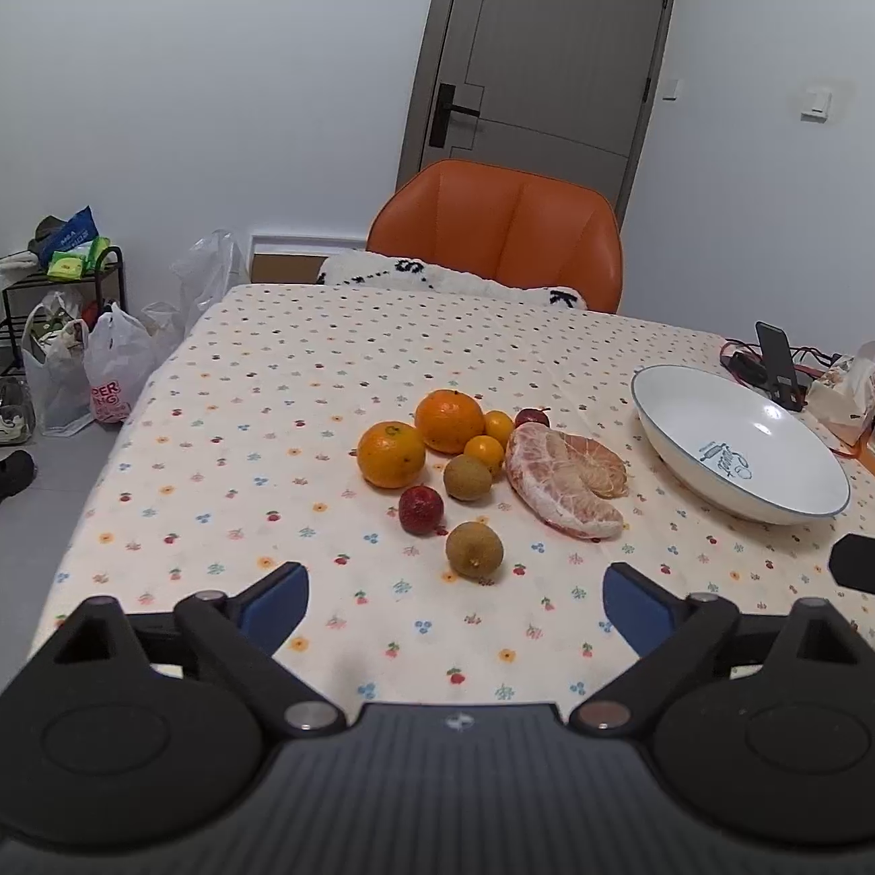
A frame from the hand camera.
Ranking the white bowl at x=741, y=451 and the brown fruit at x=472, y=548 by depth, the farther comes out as the white bowl.
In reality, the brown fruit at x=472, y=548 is 2.8 cm wide.
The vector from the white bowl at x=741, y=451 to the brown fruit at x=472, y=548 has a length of 29.4 cm.
